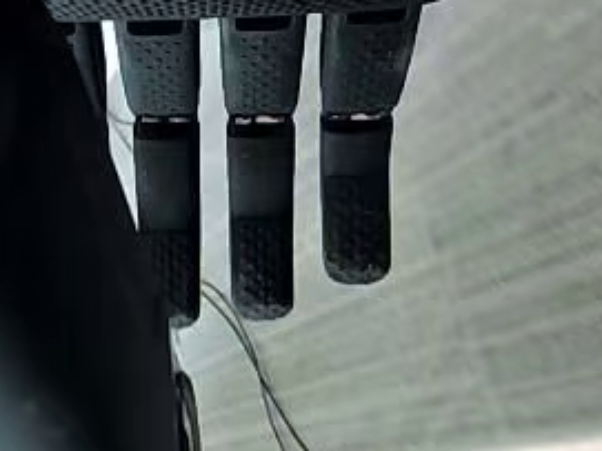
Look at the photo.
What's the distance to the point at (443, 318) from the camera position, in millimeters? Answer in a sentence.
I'd say 946 mm.
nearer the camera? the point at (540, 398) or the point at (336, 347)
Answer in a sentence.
The point at (540, 398) is nearer.
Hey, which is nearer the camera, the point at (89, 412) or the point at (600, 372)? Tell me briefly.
the point at (89, 412)
